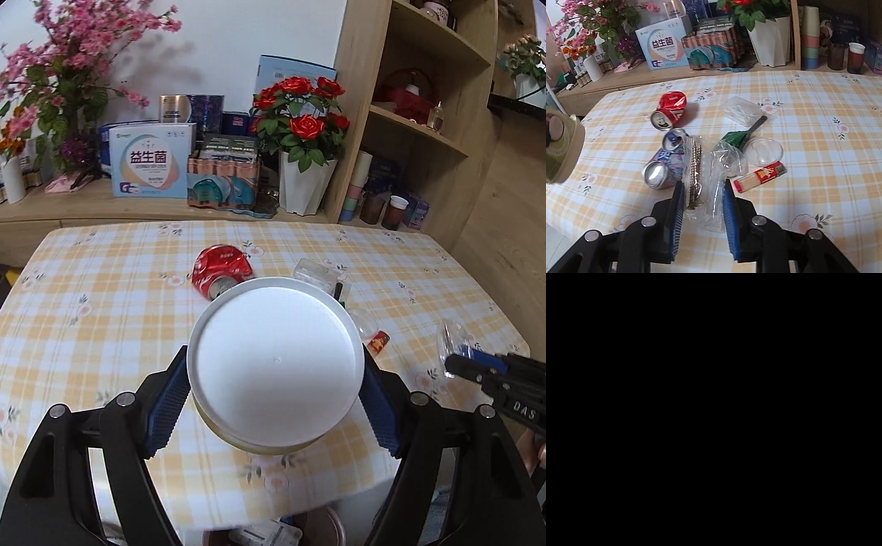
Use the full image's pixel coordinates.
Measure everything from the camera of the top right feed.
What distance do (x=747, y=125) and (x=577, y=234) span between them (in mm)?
410

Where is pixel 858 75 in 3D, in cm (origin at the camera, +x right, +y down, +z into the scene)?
(49.8, -21.0, 47.7)

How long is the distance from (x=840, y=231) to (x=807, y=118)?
0.245 metres

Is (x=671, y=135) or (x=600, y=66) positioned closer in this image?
(x=671, y=135)

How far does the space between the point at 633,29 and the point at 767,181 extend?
4.039ft

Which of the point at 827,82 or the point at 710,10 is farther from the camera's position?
the point at 710,10

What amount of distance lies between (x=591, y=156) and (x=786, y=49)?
0.720m

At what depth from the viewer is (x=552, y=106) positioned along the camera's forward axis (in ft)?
4.354

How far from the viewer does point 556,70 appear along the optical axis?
1.406 metres

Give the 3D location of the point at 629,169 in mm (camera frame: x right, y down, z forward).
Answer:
(-173, 69, 355)

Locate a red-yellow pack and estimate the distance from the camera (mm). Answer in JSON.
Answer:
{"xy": [759, 176], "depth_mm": 280}

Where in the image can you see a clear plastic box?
[739, 109]

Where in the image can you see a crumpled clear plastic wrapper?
(711,204)

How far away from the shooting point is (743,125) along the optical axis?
390 mm

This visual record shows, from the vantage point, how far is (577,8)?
2.210 ft

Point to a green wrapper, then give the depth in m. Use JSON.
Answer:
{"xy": [734, 138], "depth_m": 0.326}

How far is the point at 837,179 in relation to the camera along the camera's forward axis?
250 mm

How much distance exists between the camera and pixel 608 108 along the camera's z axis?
605mm

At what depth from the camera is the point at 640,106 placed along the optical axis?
55.3cm

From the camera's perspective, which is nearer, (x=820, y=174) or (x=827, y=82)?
(x=820, y=174)

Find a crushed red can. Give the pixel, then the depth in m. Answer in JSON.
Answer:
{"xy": [671, 106], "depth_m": 0.441}

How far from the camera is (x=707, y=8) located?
0.727m
